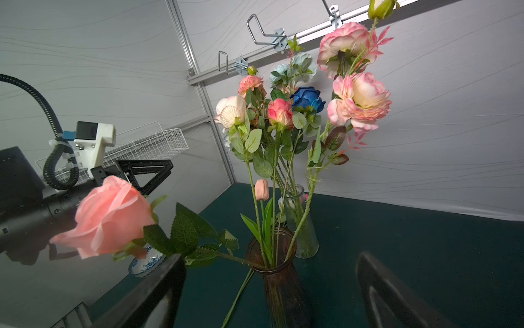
**Question:** Measure how far the vase seen at (x=290, y=309) is from the gripper's fingertips.
a) 210 millimetres b) 596 millimetres c) 354 millimetres
**Answer:** c) 354 millimetres

